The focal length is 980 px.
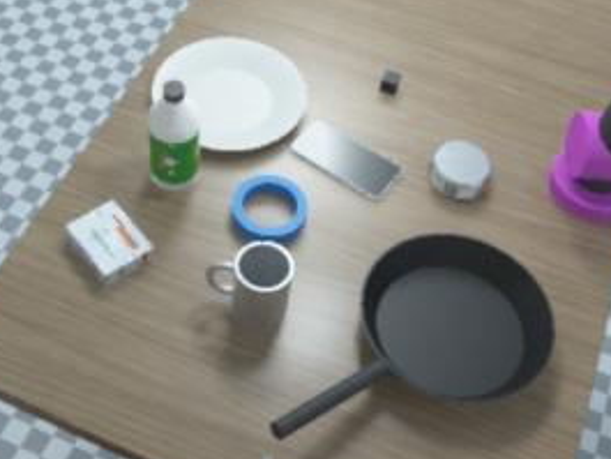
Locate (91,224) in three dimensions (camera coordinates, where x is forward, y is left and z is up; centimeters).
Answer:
(127.9, 28.4, 0.6)

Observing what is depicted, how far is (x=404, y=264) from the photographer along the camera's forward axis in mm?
1304

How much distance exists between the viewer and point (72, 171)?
4.460 ft

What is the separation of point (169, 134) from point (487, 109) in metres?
0.520

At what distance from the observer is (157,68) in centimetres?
149.3

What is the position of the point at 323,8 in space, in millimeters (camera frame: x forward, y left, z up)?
(1608, -31, 368)

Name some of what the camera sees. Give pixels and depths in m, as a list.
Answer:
- mug [261, 273]: 1.262 m
- can [459, 169]: 1.385 m
- box [109, 243]: 1.265 m
- phone [347, 160]: 1.410 m

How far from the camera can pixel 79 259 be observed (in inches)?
50.27

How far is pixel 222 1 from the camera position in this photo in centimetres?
159.5

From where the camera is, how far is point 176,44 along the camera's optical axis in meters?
1.526

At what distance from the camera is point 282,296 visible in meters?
1.198

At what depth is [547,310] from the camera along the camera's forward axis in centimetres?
125.5
